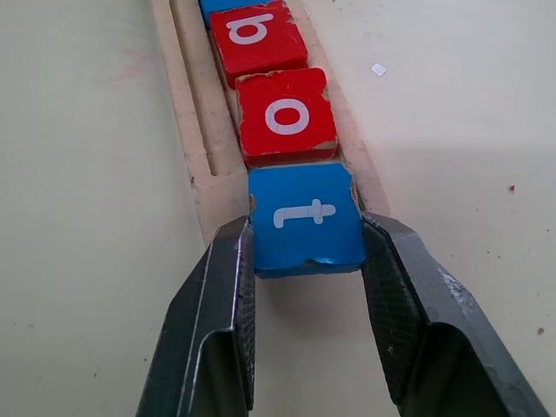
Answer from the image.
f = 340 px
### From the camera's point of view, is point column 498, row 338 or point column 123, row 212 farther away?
point column 123, row 212

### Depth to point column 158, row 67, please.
~5.3 inches

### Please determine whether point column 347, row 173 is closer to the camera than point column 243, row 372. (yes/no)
no

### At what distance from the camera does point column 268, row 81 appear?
~4.8 inches

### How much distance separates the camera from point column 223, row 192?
~4.5 inches

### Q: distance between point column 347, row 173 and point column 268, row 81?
~1.8 inches

